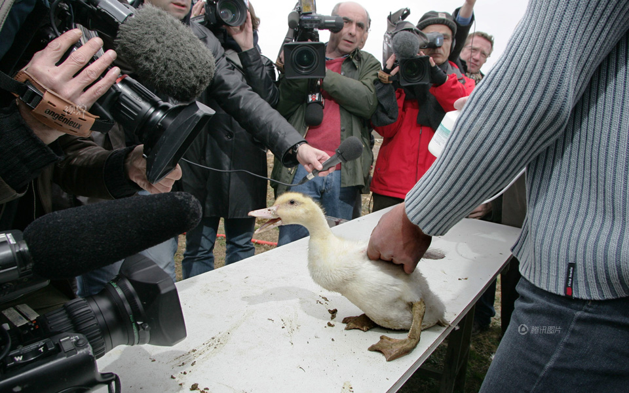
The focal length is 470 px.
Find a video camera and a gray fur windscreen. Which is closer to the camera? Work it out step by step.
Video camera: at (409, 48), depth ≈ 169.2 cm
Gray fur windscreen: at (166, 54), depth ≈ 74.6 cm
Compare the depths: 74.6 < 169.2
Closer to the camera: gray fur windscreen
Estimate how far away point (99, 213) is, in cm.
49.6
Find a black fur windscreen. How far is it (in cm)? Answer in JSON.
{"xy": [106, 232], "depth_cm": 49.3}
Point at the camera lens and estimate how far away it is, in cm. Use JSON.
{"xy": [102, 318], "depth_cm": 61.1}
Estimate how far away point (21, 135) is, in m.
0.654
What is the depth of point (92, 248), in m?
0.491
